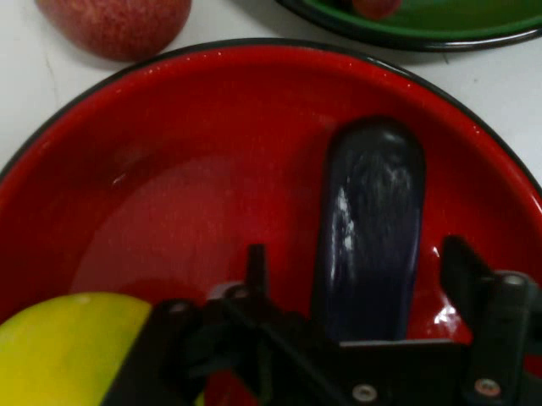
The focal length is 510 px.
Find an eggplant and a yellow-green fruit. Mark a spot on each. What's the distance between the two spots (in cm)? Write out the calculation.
Eggplant: at (372, 229), depth ≈ 17.9 cm
Yellow-green fruit: at (69, 347), depth ≈ 15.9 cm
Difference across the image ≈ 10.3 cm
Depth difference = 17.9 − 15.9 = 2.0 cm
Total distance = √(difference across the image² + depth difference²) = √(10.3² + 2.0²) = 10.5 cm
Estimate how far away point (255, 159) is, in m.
0.219
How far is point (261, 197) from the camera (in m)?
0.218
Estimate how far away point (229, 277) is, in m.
0.216
